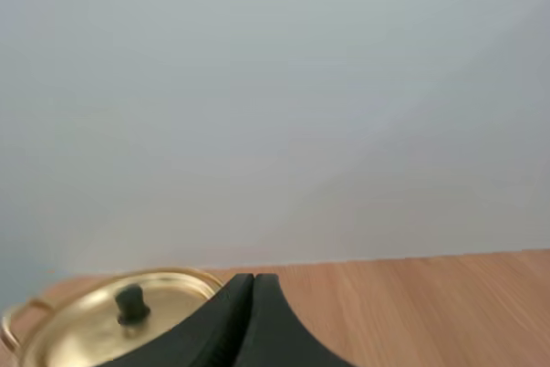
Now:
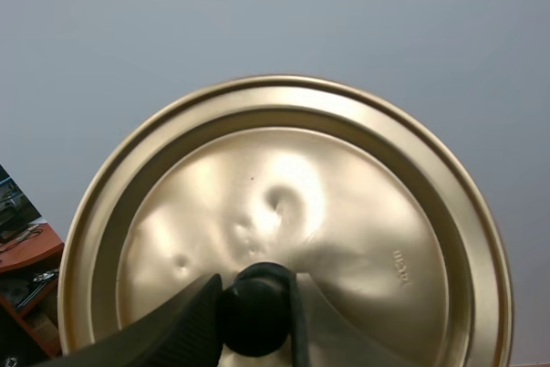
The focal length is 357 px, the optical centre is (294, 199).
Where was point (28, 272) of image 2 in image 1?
out of view
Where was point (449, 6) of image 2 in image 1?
out of view
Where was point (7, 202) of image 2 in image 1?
out of view
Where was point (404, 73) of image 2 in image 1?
out of view
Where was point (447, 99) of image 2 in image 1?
out of view
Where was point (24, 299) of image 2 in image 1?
out of view
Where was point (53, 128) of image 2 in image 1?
out of view
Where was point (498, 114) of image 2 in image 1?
out of view
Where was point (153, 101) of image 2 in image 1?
out of view
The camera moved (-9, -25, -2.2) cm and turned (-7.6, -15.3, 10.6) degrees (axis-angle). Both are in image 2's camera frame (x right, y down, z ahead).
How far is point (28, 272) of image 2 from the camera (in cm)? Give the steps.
In image 1: out of view, so can't triangulate
Depth by eye ≈ 205.1 cm
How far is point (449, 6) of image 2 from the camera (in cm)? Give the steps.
In image 1: out of view, so can't triangulate
Depth by eye ≈ 31.0 cm
